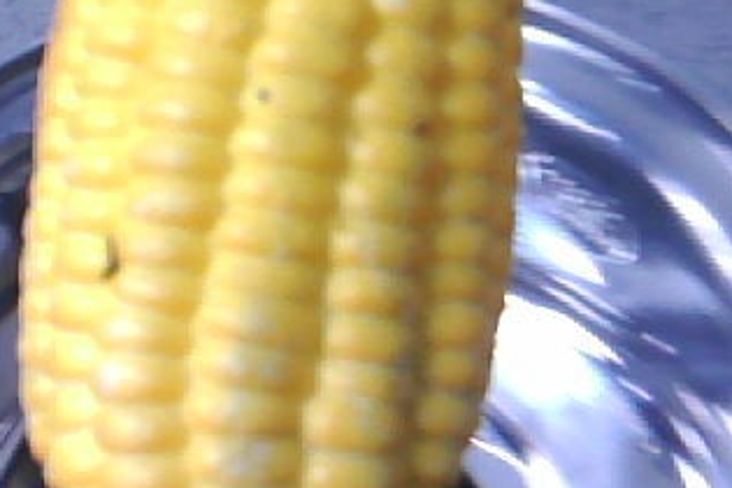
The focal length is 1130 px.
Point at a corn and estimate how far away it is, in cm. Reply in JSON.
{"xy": [266, 252], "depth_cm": 8.1}
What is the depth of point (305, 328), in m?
0.081
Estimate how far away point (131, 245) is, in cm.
8.3
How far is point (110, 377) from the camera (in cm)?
8.3
